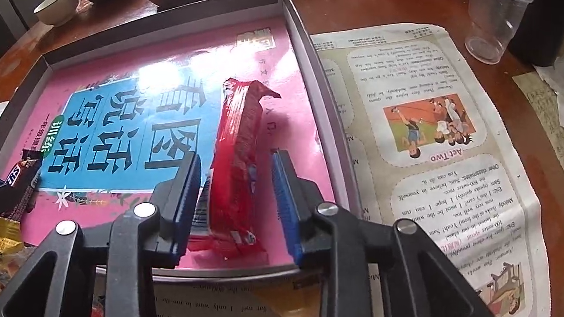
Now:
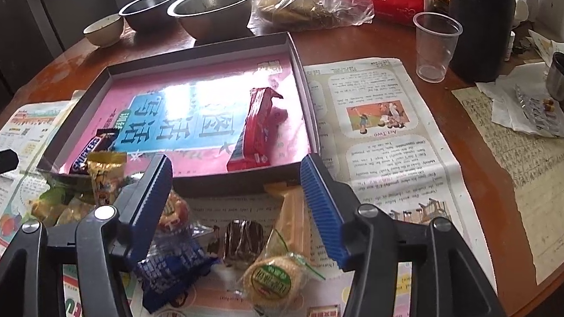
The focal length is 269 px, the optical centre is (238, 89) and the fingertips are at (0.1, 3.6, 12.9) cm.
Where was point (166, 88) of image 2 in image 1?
[110, 79]
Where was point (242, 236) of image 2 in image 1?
out of view
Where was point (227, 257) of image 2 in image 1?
out of view
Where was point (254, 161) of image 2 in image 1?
[232, 241]
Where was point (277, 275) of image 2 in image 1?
out of view
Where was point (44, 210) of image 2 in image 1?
out of view
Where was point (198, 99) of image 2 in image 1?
[149, 97]
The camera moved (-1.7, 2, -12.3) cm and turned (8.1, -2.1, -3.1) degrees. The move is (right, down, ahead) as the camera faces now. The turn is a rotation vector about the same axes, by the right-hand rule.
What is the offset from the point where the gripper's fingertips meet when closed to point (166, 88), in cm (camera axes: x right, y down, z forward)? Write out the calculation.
Same point in image 1: (110, 79)
Lens distortion: too large to triangulate
Estimated depth ~ 36.9 cm
Right of the camera ~ -10.2 cm
Down from the camera ~ -0.2 cm
From the fingertips = (right, down, depth) - fingertips = (-10.2, -0.2, 36.9) - (0.1, 3.6, 12.9) = (-10.3, -3.8, 24.0) cm
Between the fingers? no
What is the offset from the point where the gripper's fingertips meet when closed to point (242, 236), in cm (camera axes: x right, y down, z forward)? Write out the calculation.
Same point in image 1: out of view, so can't triangulate
Estimated depth ~ 16.5 cm
Right of the camera ~ 0.3 cm
Down from the camera ~ 10.2 cm
From the fingertips = (right, down, depth) - fingertips = (0.3, 10.2, 16.5) - (0.1, 3.6, 12.9) = (0.2, 6.6, 3.6) cm
Between the fingers? no
